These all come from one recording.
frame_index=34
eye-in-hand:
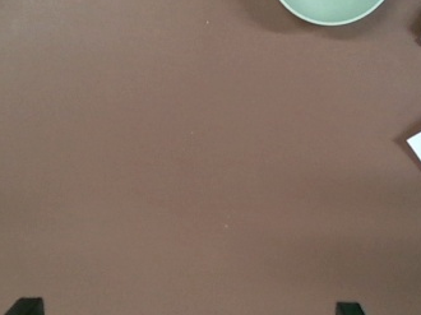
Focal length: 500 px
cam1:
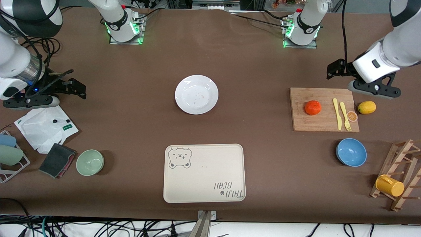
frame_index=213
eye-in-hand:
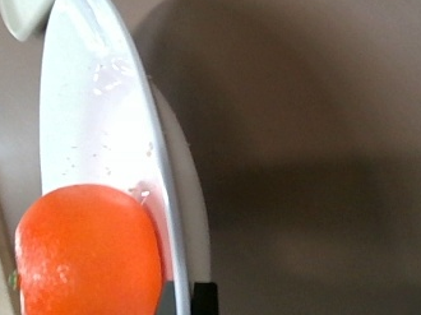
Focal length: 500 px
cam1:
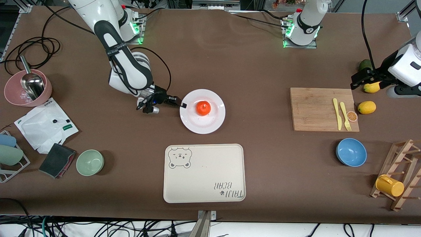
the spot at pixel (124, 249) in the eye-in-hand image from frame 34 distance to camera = 0.55 m.
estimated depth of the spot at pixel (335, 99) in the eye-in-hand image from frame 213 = 0.18 m.
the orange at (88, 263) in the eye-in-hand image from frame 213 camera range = 0.20 m.
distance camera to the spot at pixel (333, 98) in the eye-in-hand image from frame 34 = 0.51 m.
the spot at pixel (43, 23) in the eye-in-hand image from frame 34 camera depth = 0.50 m.
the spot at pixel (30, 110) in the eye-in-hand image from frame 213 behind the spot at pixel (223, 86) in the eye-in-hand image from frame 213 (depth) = 0.23 m.
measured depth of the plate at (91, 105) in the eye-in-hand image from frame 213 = 0.26 m.
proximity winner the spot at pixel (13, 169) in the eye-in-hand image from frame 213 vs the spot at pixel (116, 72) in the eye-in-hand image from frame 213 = The spot at pixel (116, 72) in the eye-in-hand image from frame 213.
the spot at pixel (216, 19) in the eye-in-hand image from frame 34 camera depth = 0.49 m.
